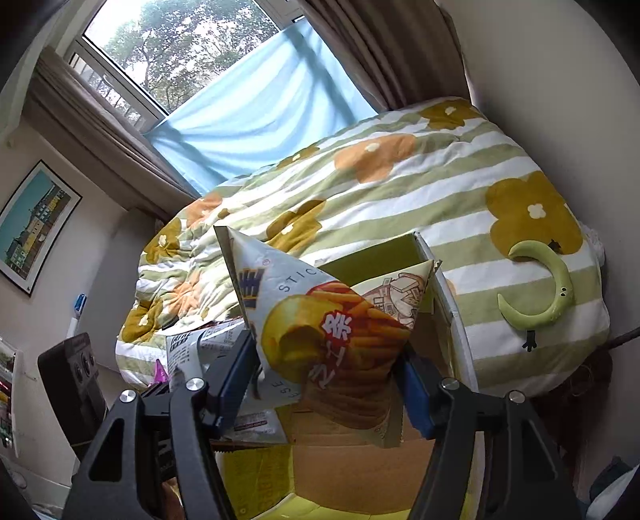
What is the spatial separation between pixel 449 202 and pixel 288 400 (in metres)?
0.61

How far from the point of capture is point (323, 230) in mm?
726

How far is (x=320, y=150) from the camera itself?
98.0 centimetres

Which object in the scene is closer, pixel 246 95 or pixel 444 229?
pixel 444 229

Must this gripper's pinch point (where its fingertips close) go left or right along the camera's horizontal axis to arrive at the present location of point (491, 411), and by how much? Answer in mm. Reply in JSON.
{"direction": "right", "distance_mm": 58}

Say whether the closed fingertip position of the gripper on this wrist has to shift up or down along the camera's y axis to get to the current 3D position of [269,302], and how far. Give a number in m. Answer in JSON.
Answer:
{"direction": "up", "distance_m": 0.024}

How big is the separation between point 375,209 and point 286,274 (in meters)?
0.62

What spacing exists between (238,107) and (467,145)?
46.36 inches

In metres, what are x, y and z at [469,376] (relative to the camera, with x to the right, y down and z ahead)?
(0.099, 0.069, 0.130)

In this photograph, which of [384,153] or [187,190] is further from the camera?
[187,190]

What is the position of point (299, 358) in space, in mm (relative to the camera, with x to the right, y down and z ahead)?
(-8, 34, 93)

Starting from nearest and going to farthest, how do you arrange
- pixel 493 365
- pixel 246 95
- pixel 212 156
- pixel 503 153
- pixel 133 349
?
pixel 493 365 → pixel 503 153 → pixel 133 349 → pixel 246 95 → pixel 212 156

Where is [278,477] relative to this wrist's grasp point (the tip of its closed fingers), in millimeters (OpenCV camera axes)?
(-57, 235, 108)

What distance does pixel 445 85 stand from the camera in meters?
0.81

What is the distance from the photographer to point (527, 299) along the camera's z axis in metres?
0.35

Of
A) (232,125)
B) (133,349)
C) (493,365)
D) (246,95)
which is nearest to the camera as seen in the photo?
(493,365)

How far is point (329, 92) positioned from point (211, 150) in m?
0.79

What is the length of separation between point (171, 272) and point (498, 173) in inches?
55.96

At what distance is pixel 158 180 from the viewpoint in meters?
1.18

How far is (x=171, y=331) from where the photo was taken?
0.92m

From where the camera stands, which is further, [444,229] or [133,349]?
[133,349]

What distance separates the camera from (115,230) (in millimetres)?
1182

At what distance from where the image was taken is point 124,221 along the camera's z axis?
1.25 m

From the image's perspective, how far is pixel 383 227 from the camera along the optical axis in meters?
0.64

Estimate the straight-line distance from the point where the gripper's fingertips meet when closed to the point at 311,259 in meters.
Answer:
0.56

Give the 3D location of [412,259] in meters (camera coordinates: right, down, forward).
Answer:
(0.089, -0.013, 0.227)

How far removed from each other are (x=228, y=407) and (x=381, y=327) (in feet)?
0.22
